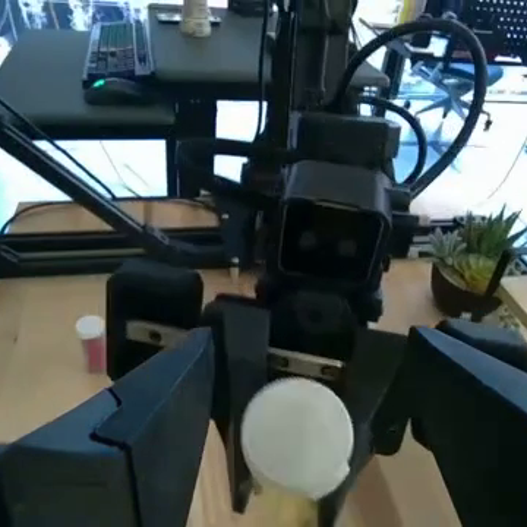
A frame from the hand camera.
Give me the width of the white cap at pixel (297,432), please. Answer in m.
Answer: Maybe 0.025 m.
